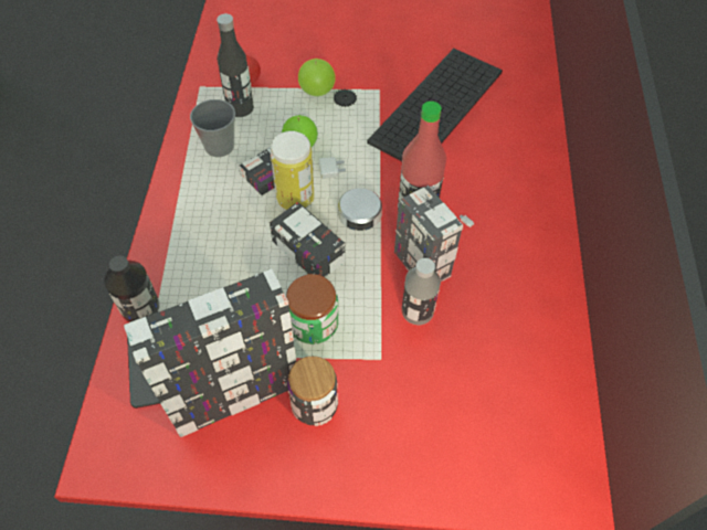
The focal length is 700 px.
the depth at the box located at x=307, y=241?
a. 2.6 metres
b. 1.8 metres
c. 0.9 metres
d. 1.3 metres
d

Tell me the distance from the camera to the jar located at x=313, y=390.
a. 1.0 metres
b. 0.7 metres
a

how far away is the bottle located at x=130, y=289 from the camera in this shot
a. 1.1 metres
b. 0.7 metres
a

Is point x=215, y=378 at a shallower depth than point x=317, y=263?
a. No
b. Yes
b

